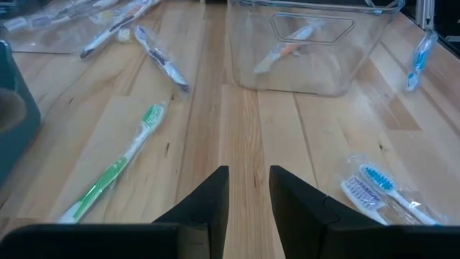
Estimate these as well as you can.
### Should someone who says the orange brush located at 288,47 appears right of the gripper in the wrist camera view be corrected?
No

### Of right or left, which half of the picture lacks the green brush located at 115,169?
Right

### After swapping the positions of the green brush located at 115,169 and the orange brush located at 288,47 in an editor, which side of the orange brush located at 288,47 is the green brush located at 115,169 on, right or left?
Right

